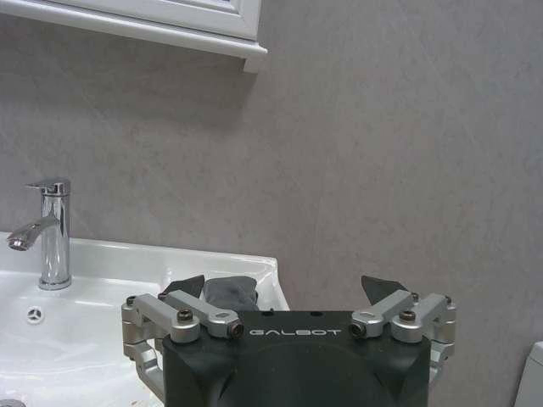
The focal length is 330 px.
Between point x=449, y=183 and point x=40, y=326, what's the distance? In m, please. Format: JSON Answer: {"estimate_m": 0.839}
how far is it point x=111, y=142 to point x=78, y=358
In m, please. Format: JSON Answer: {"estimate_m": 0.380}
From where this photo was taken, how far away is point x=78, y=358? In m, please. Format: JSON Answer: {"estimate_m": 0.529}
